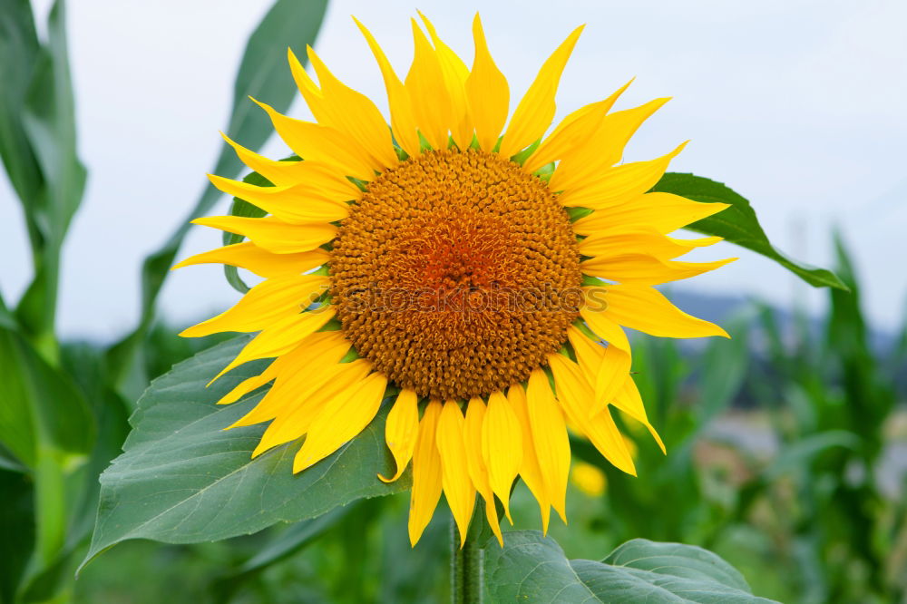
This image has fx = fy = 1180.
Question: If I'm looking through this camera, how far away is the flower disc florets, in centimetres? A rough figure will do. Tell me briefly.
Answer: Estimated at 49 centimeters.

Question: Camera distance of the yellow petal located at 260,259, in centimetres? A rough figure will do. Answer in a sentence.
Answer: That's 48 centimeters.

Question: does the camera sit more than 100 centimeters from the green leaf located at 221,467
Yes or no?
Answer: no

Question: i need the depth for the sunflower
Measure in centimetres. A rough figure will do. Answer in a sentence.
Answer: That's 49 centimeters.

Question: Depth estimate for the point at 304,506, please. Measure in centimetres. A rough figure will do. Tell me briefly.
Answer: Roughly 44 centimeters from the viewpoint.

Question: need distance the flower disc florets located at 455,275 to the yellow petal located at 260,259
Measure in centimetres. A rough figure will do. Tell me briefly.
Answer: About 8 centimeters apart.

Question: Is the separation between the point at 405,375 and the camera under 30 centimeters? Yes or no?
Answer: no

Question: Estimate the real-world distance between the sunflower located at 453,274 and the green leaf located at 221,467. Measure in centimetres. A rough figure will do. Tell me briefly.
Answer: Close to 12 centimeters.

